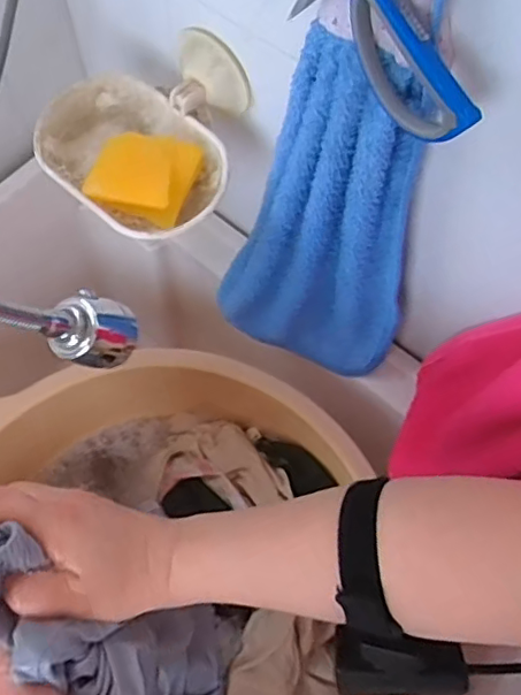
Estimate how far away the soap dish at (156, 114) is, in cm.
43.7
